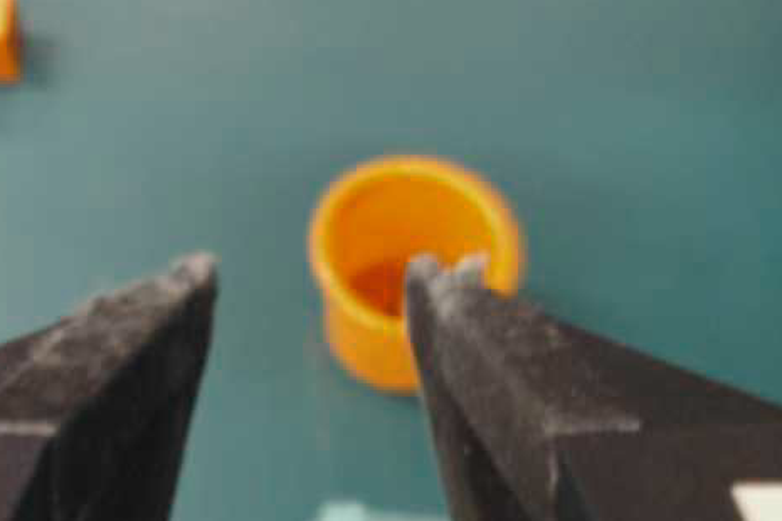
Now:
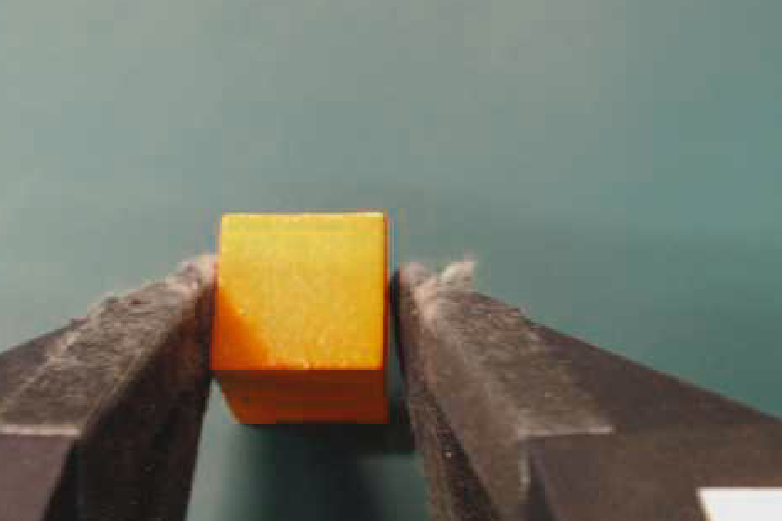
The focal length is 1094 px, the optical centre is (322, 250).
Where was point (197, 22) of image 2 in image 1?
out of view
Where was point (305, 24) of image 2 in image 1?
out of view
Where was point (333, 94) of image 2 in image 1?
out of view
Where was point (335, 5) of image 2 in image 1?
out of view
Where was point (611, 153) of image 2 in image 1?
out of view
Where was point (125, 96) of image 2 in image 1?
out of view
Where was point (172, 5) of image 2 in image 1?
out of view
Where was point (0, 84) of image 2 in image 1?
out of view
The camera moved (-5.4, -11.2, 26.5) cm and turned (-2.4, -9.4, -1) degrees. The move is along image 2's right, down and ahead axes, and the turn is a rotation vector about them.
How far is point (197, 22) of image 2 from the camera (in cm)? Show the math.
Match in image 1: out of view, so can't triangulate
Estimated depth ≈ 21.0 cm
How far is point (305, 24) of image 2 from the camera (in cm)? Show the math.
Match in image 1: out of view, so can't triangulate
Estimated depth ≈ 20.8 cm
